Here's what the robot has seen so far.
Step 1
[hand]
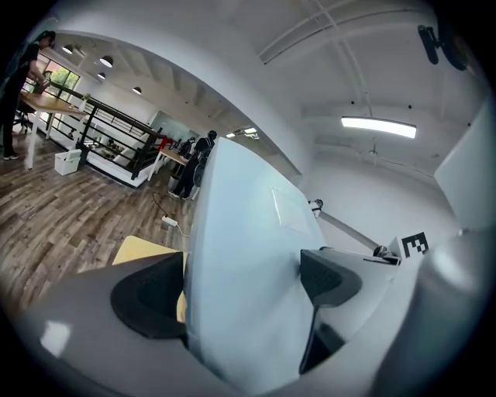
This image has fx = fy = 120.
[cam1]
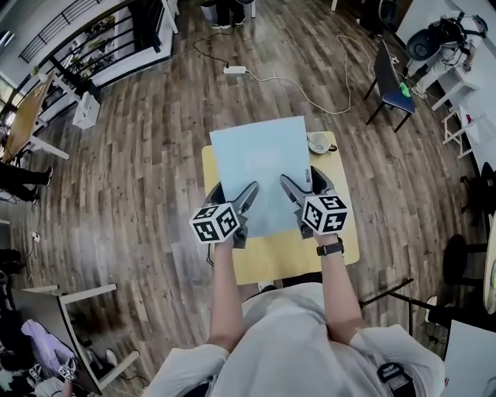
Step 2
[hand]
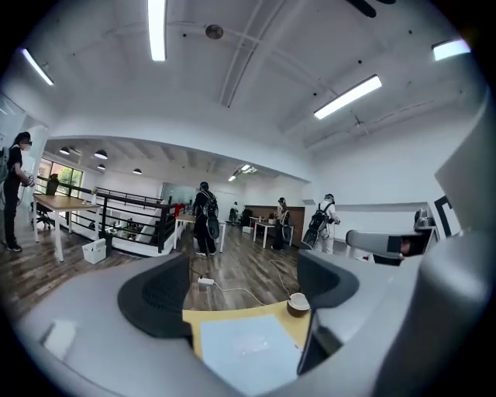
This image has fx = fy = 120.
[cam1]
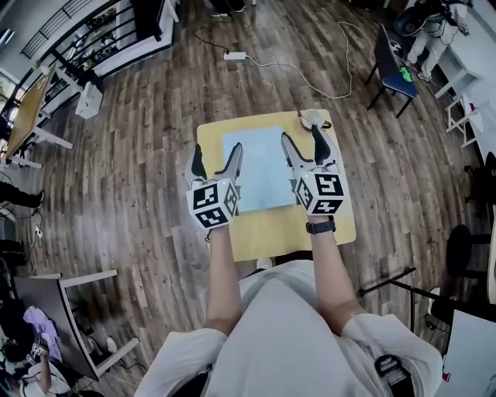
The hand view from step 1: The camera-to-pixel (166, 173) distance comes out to ten feet.
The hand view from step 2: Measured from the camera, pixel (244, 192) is twenty-one feet away.
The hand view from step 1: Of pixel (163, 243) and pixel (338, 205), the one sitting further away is pixel (338, 205).
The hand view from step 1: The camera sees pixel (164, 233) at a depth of four feet.
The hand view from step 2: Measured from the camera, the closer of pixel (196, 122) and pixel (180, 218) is pixel (196, 122).
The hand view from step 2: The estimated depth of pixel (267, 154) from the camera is nine feet.
